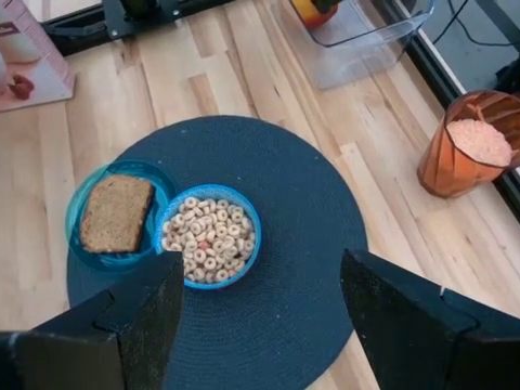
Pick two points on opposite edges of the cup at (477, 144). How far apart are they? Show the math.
Real size ≈ 9.1 cm
Opposite edges: (455, 99), (495, 179)
Apparent size = √((495 − 455)² + (179 − 99)²) = 89 px
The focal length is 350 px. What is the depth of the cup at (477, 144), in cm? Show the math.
Depth = focal length × real size ÷ apparent size = 350 × 9.1 ÷ 89 = 35.8 cm
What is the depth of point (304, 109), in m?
0.508
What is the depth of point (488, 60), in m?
1.468
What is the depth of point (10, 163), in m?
0.531
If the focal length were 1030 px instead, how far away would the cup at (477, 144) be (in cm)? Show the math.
Depth = focal length × real size ÷ apparent size = 1030 × 9.1 ÷ 89 = 105.3 cm
